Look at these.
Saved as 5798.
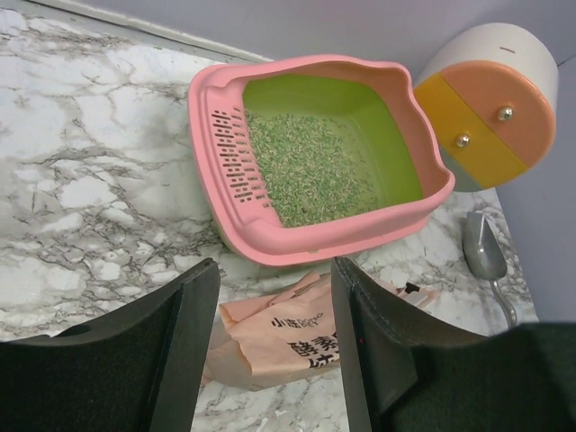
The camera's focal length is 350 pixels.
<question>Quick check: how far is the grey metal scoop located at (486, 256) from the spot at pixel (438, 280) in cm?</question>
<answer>12.5 centimeters</answer>
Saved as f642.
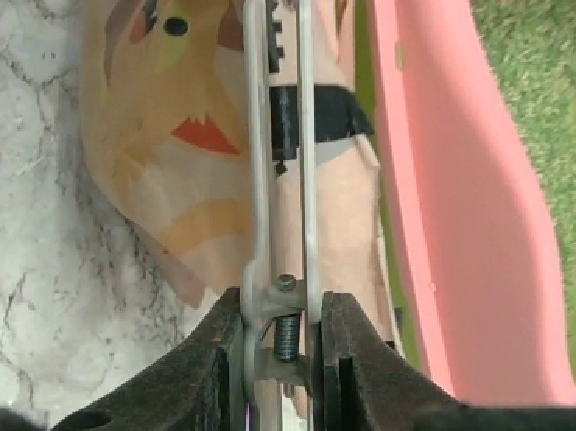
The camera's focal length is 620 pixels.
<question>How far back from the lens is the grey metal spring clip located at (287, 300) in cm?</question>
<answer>13.3 centimeters</answer>
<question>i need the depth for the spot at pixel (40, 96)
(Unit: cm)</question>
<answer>30.7 centimeters</answer>
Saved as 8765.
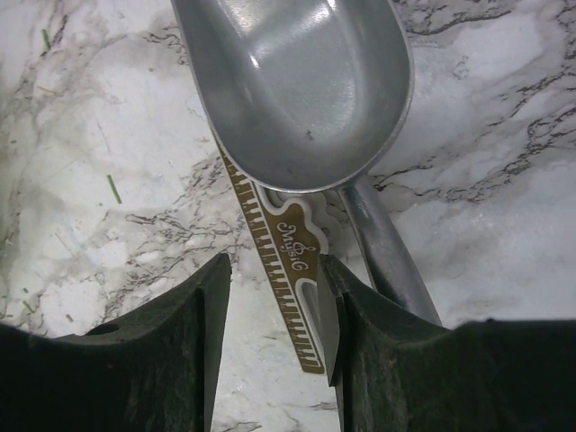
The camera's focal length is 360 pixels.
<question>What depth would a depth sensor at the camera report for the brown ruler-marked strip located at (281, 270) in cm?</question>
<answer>18.5 centimeters</answer>
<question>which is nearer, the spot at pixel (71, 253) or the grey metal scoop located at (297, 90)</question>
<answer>The grey metal scoop located at (297, 90)</answer>
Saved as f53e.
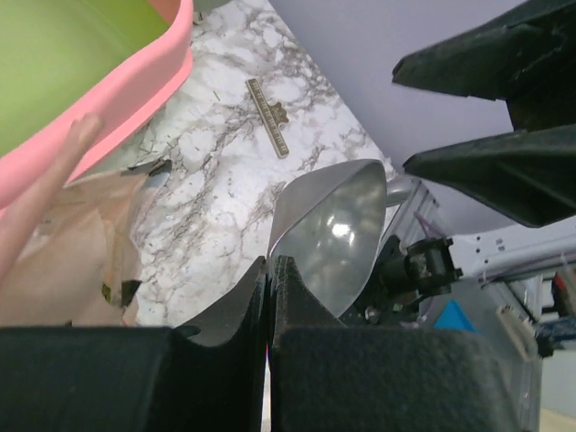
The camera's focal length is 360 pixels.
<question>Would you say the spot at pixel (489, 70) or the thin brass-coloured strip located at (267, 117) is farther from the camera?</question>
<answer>The thin brass-coloured strip located at (267, 117)</answer>
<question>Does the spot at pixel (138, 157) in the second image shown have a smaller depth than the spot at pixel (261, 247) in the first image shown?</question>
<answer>Yes</answer>
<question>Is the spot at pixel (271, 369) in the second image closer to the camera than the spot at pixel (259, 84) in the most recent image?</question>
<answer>Yes</answer>
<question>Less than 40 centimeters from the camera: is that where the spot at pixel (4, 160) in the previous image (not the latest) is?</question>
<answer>Yes</answer>
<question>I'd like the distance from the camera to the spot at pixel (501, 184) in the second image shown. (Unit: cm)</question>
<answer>27.1 centimeters</answer>
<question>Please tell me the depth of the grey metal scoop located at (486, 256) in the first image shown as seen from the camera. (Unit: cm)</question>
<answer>68.1 centimeters</answer>
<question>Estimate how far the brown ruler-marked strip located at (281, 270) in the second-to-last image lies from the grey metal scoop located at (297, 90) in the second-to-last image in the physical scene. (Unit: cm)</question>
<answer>9.0 centimeters</answer>
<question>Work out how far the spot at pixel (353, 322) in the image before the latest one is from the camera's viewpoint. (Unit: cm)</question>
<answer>8.0 centimeters</answer>
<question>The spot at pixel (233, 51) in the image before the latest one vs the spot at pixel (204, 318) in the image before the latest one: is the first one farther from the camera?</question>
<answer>Yes</answer>
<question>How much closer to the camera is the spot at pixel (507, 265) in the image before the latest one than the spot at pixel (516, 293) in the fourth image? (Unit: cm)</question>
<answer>79.0 centimeters</answer>
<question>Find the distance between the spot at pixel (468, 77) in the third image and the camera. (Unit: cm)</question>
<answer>14.9 centimeters</answer>
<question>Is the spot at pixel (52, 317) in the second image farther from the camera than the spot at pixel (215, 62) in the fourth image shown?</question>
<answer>No</answer>
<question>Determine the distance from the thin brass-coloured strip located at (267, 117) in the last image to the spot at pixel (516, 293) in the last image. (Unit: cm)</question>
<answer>82.7 centimeters</answer>
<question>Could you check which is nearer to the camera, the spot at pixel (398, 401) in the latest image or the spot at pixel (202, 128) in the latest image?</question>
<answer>The spot at pixel (398, 401) in the latest image</answer>
